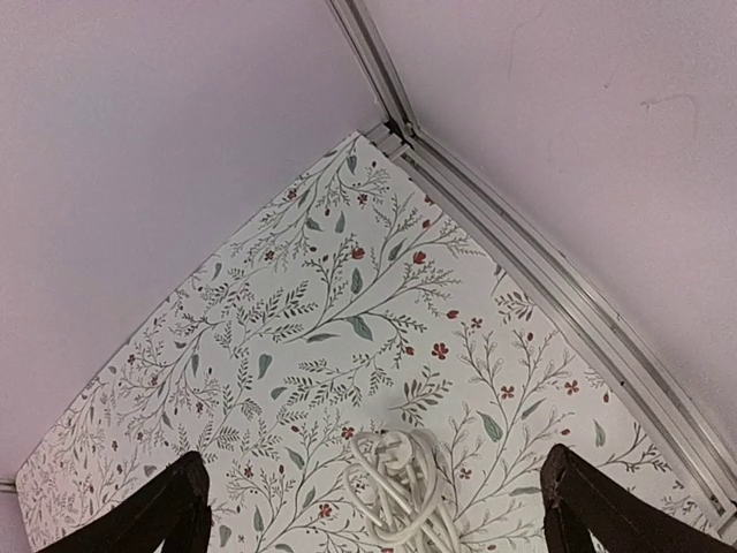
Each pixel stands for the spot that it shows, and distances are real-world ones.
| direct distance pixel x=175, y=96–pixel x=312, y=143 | 203mm |
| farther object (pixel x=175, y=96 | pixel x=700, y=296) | pixel x=175, y=96 |
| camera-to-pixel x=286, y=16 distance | 358mm |
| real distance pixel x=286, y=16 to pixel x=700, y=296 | 465mm |
